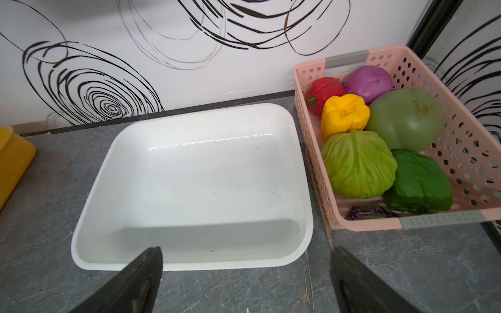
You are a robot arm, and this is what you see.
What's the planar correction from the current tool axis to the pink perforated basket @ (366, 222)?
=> 13.6 centimeters to the right / 6.3 centimeters down.
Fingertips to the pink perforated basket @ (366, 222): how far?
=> About 17.1 centimeters.
